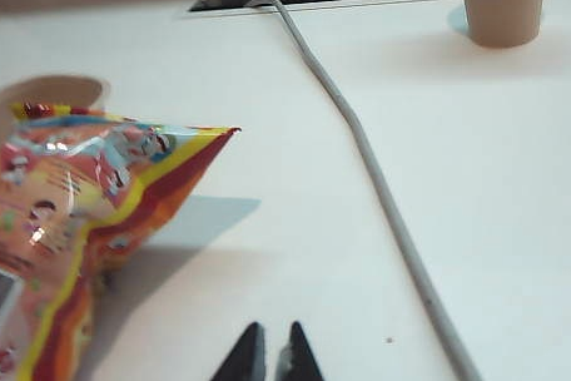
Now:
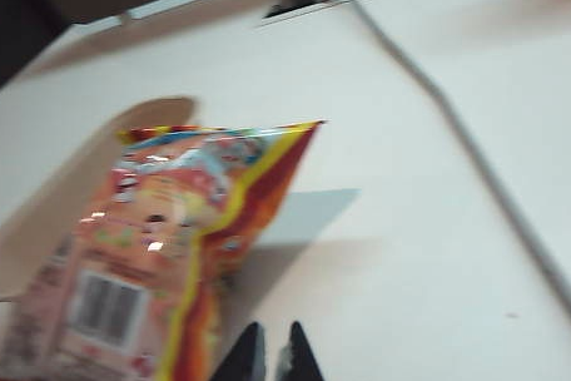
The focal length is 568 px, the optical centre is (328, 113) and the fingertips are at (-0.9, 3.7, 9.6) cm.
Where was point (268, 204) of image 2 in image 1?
[167, 205]
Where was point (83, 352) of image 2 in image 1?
out of view
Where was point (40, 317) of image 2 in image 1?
out of view
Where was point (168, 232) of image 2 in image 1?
[55, 221]
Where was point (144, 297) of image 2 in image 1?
[17, 287]
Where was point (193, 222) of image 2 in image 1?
[83, 213]
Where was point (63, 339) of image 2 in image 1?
out of view
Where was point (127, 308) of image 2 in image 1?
out of view
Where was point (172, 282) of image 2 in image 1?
[50, 274]
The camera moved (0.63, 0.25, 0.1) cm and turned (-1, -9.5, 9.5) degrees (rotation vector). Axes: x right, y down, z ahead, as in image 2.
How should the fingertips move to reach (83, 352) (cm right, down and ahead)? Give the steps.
Same point in image 1: out of view, so can't triangulate
Depth ≈ 23.1 cm
Right of the camera = (x − centre x) × depth ÷ focal length = (83 − 328) × 23.1 ÷ 568 = -10.0 cm
Down from the camera = (y − centre y) × depth ÷ focal length = (352 − 113) × 23.1 ÷ 568 = 9.7 cm
Offset = (right, down, depth) − fingertips = (-10.0, 9.7, 23.1) − (-0.9, 3.7, 9.6) = (-9.1, 6.0, 13.5) cm
If I closed now, would that point be between the fingertips? no
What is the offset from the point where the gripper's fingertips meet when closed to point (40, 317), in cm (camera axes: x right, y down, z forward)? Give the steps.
Same point in image 1: out of view, so can't triangulate
Depth ≈ 25.1 cm
Right of the camera ≈ -12.6 cm
Down from the camera ≈ 8.9 cm
Offset = (right, down, depth) − fingertips = (-12.6, 8.9, 25.1) − (-0.9, 3.7, 9.6) = (-11.7, 5.2, 15.5) cm
If I closed now, would that point be between the fingertips? no
